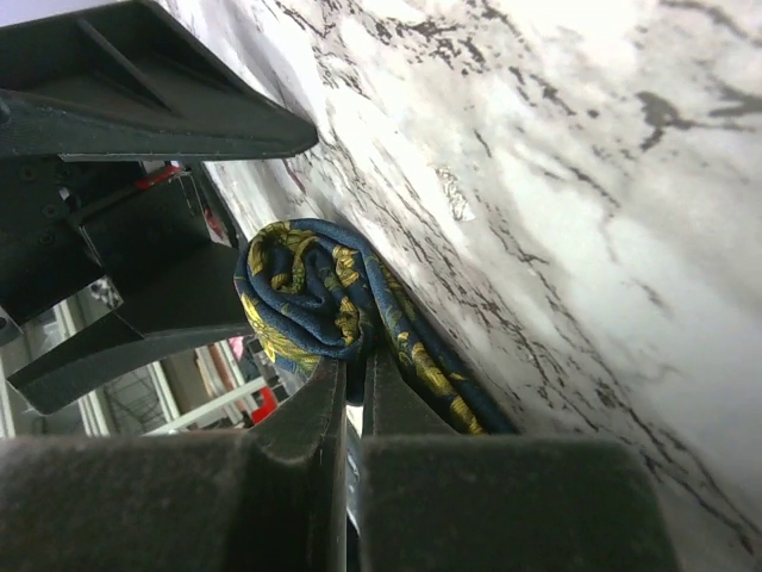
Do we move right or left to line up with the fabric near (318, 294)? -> Left
